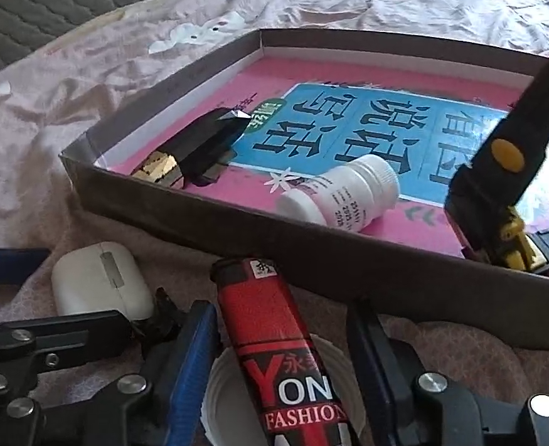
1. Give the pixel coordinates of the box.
x=413, y=292
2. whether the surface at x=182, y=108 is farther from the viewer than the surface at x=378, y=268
Yes.
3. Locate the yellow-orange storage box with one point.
No yellow-orange storage box in view, so I can't say.
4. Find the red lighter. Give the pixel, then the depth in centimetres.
x=287, y=367, 10.0cm
